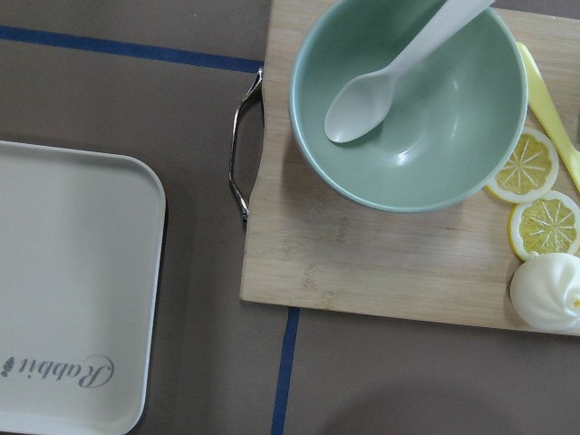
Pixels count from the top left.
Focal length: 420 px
Report the depth value at pixel x=17, y=77. Answer in cm. Return JSON.
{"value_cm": 31.7}

How far away from the viewer does pixel x=52, y=33 sit, in cm? Return JSON.
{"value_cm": 31.5}

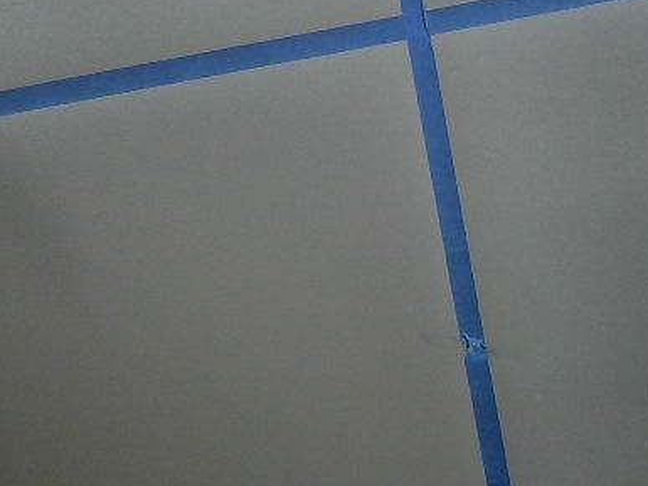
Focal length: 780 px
Report the depth value at pixel x=123, y=296. Answer in cm. Return JSON.
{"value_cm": 33.3}

How far away from the viewer does pixel x=154, y=276 sit, in cm? Return JSON.
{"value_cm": 33.1}

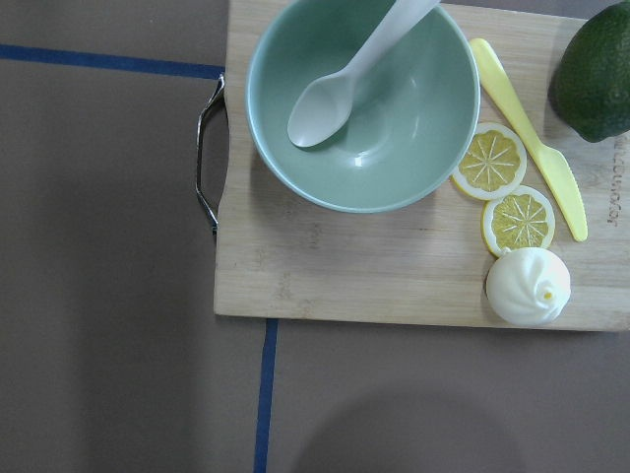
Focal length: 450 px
Report the depth value at pixel x=162, y=168. Answer in cm. Return JSON.
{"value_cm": 33.6}

How far away from the viewer does pixel x=448, y=101 sit, in cm? Return JSON.
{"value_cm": 29.0}

